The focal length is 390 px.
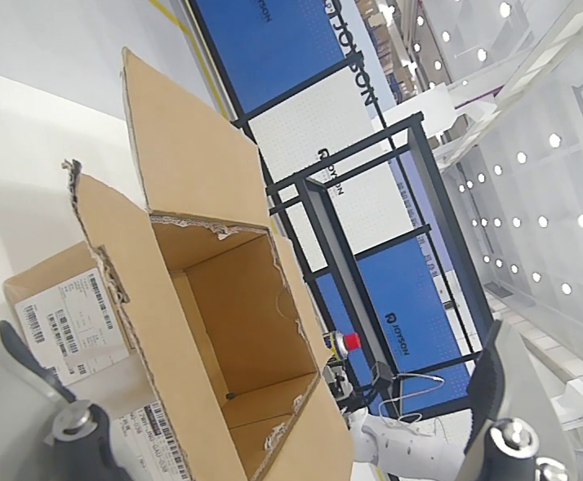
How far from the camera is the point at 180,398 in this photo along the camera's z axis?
18.8 centimetres

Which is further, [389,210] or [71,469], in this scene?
[389,210]

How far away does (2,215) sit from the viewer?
1.222 feet

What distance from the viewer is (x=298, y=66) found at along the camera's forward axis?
334.4 centimetres

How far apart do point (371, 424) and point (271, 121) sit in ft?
9.771

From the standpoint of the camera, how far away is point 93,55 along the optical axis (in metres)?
1.967

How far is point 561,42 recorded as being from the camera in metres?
4.390

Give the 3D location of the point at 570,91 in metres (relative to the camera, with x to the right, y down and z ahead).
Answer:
(3.275, -1.756, 4.702)

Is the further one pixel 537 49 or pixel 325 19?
pixel 537 49

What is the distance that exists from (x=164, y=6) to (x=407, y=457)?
11.166 feet

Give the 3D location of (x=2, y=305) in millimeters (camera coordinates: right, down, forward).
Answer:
(-249, 54, 329)

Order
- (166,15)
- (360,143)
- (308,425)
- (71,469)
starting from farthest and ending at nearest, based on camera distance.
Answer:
(166,15)
(360,143)
(308,425)
(71,469)

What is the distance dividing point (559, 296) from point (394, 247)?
13.796 feet

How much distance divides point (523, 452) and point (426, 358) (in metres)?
3.423

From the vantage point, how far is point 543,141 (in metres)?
5.342

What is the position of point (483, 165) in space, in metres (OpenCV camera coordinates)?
(3.027, -1.182, 6.294)

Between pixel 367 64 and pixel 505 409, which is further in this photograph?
pixel 367 64

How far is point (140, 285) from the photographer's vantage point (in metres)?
0.199

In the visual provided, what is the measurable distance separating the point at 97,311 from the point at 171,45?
3.057 metres

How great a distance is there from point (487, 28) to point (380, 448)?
6.056 m

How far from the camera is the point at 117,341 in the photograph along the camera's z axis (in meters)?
0.305

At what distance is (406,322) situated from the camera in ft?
10.497

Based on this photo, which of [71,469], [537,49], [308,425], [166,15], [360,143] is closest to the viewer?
[71,469]
